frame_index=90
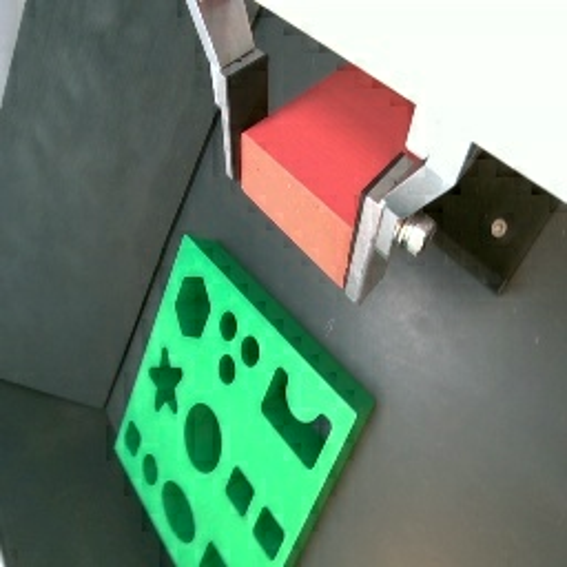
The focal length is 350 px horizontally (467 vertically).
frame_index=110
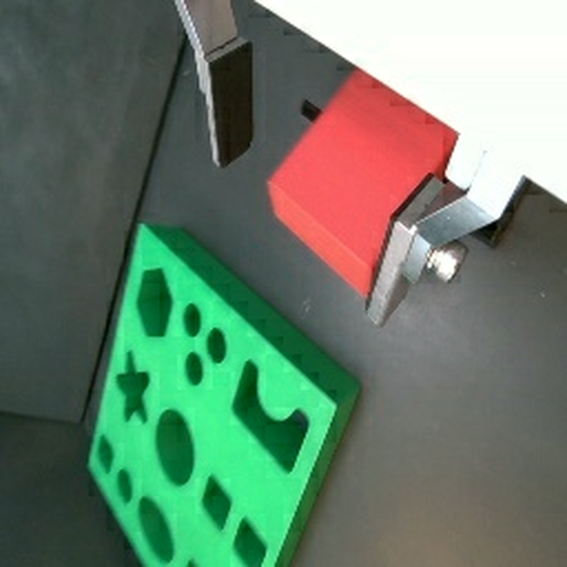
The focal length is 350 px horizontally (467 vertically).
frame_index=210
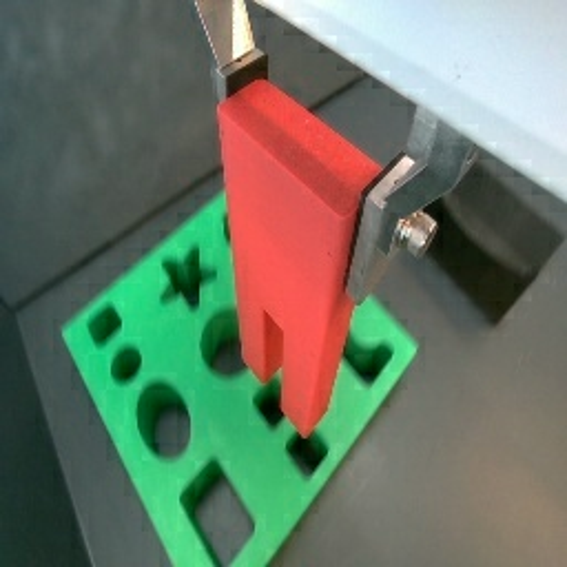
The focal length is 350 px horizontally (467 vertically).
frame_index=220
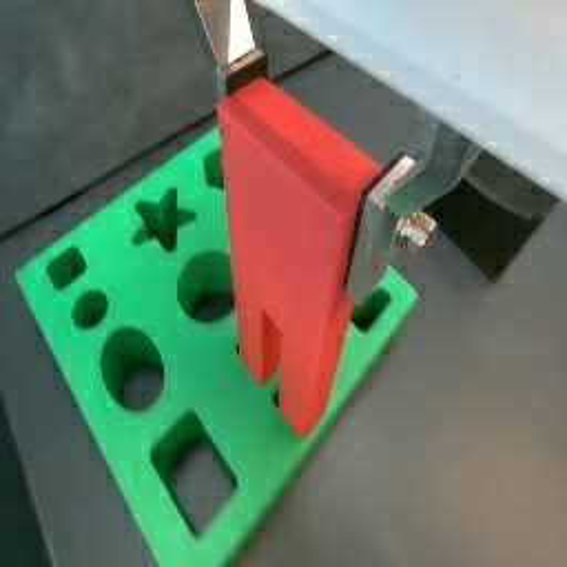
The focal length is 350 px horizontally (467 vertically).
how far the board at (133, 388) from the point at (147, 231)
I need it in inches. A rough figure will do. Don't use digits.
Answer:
four inches
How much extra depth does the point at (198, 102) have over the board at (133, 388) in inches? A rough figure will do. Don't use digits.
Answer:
five inches
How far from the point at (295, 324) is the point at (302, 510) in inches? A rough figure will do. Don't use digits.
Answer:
six inches
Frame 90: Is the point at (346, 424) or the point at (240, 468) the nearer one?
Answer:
the point at (346, 424)
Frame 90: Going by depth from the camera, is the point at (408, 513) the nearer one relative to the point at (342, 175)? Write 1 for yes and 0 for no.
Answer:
0
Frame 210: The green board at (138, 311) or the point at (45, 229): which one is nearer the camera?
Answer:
the green board at (138, 311)
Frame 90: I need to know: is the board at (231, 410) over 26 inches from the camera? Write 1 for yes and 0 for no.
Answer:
0
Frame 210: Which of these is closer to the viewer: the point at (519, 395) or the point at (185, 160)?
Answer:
the point at (519, 395)
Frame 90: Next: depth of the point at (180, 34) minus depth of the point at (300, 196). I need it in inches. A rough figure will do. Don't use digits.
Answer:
nine inches
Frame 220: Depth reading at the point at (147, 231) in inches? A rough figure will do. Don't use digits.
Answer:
thirteen inches
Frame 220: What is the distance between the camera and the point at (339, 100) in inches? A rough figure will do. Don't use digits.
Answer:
eighteen inches
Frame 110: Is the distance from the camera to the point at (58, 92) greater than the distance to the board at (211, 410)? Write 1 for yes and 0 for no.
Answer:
1
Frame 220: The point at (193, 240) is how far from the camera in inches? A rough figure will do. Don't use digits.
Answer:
twelve inches
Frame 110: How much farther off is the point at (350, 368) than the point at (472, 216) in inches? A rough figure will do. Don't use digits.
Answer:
seven inches
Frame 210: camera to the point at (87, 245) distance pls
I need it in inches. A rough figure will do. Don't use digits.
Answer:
sixteen inches
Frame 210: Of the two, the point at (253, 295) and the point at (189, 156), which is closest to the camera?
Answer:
the point at (253, 295)
